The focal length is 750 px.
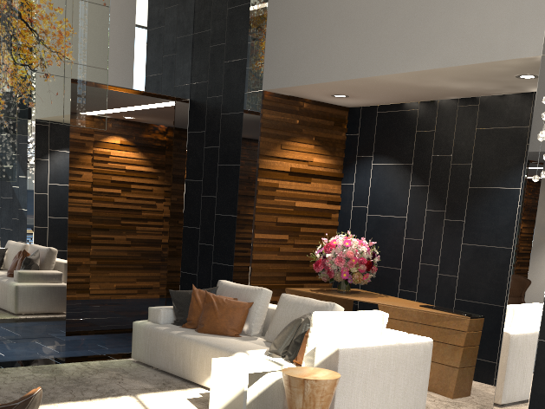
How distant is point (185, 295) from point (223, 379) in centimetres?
192

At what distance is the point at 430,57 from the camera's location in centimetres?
665

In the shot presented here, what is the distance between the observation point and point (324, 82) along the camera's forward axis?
760cm

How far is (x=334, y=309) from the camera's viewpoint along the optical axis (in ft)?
19.9

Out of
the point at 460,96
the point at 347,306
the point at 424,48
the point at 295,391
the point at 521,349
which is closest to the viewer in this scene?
the point at 295,391

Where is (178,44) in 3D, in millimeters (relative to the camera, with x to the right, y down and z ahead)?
(-1106, -1807, 9229)

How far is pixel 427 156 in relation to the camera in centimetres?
820

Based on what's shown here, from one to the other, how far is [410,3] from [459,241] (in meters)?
2.36

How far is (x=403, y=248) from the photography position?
8332mm

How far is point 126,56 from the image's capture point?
28.8ft

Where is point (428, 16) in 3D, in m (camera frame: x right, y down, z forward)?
(1.29, -1.51, 6.70)

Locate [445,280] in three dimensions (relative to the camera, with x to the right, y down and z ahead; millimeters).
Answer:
(1808, 793, 7865)

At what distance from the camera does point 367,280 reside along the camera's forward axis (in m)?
8.09

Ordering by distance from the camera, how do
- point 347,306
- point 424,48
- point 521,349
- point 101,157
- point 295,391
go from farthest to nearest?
point 101,157
point 347,306
point 424,48
point 521,349
point 295,391

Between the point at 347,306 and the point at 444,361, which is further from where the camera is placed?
the point at 347,306

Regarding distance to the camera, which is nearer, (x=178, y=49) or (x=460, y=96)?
(x=460, y=96)

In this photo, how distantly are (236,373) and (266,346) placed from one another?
1.14 metres

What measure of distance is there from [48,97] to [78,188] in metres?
4.49

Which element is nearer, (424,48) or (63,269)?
(424,48)

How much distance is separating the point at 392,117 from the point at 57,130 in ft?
11.9

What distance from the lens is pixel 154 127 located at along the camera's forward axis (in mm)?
12433

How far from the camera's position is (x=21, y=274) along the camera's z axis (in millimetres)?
7990

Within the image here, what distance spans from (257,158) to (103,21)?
6.68ft
